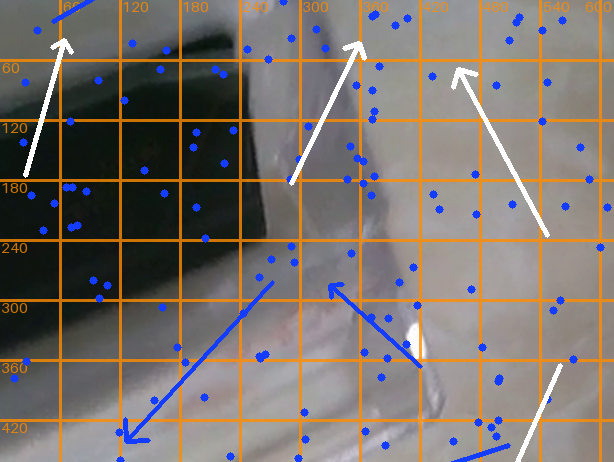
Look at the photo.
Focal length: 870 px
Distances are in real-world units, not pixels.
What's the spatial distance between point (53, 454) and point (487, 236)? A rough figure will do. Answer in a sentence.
My estimate is 98 mm.
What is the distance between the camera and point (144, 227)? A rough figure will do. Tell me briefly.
Roughly 132 mm from the viewpoint.
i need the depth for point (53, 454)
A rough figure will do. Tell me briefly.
Looks like 168 mm.
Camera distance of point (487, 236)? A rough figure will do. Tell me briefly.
Approximately 186 mm.
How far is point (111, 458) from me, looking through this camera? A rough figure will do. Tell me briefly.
Roughly 170 mm from the viewpoint.
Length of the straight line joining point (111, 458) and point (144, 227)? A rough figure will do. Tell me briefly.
approx 61 mm
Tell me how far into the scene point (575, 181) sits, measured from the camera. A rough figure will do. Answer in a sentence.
It's about 190 mm away.
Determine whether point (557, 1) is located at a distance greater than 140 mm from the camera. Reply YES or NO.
YES
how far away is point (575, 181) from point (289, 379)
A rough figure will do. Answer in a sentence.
It's about 77 mm.
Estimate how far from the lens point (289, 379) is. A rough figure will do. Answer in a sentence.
It's about 177 mm away.
